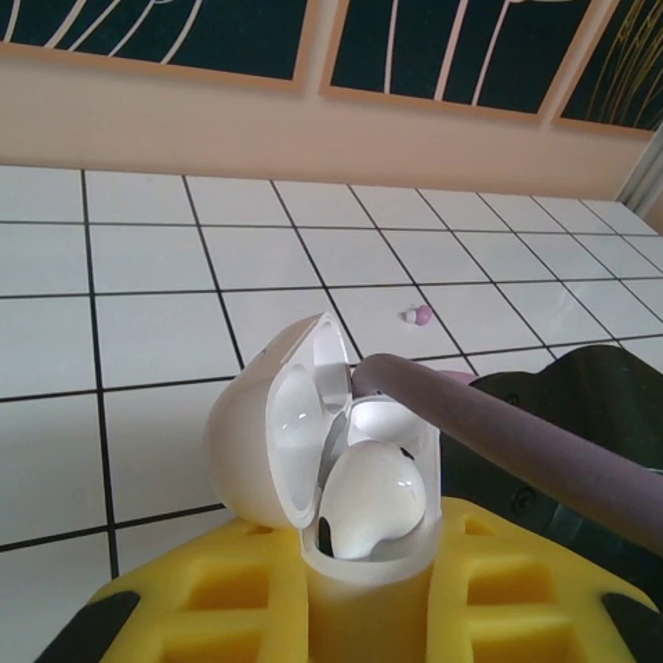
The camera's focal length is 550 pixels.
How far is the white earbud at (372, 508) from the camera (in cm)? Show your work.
Real span ≈ 1.5 cm
Edge pixels: (372, 441), (372, 550)
Span in the image = 550 − 441 = 109 px
Distance from the camera = focal length × real span / span in the image = 550 × 1.5 / 109 = 7.6 cm
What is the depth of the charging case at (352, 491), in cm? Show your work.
Real span ≈ 3.7 cm
Edge pixels: (243, 371), (423, 568)
Span in the image = √((423 − 243)² + (568 − 371)²) = 267 px
Distance from the camera = focal length × real span / span in the image = 550 × 3.7 / 267 = 7.6 cm
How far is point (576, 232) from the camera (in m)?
0.75
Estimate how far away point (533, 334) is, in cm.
54.3
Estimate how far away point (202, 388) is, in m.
0.39
